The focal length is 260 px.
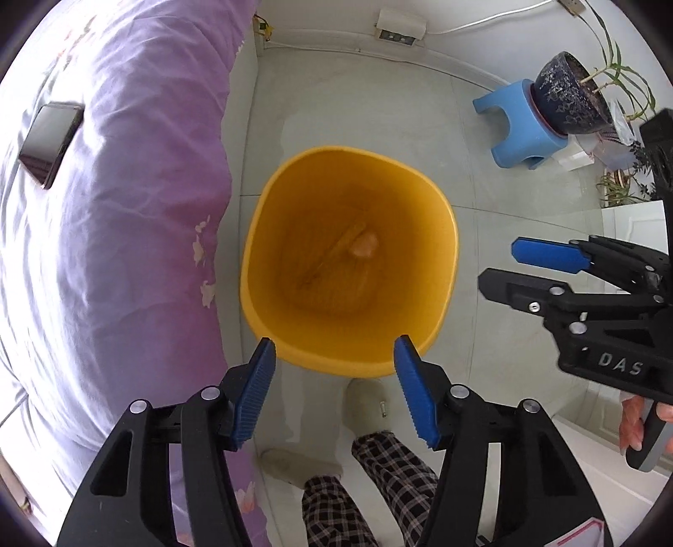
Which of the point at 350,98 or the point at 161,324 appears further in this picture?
the point at 350,98

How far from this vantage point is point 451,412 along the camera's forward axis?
68mm

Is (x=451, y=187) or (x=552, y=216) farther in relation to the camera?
(x=552, y=216)

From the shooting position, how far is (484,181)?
666mm

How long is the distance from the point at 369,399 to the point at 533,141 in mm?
855

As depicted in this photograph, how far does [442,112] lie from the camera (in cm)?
64.3

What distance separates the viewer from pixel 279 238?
0.379 m

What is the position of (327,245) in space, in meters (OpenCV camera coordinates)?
(-0.014, -0.054, 0.454)

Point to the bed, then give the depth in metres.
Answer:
[126,210], 0.126 metres

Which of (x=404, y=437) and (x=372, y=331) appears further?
(x=404, y=437)

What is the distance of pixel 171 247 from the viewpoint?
6.74 inches

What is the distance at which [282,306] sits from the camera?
374mm

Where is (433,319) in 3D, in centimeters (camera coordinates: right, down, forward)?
(10.5, 4.6, 26.0)

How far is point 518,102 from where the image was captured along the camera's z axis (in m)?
0.472

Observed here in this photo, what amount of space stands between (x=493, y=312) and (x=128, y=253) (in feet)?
2.747

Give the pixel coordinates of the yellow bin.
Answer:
[446, 290]

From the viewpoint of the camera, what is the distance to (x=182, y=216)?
179 mm

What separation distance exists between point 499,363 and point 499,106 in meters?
0.830

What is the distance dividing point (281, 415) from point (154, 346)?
549mm
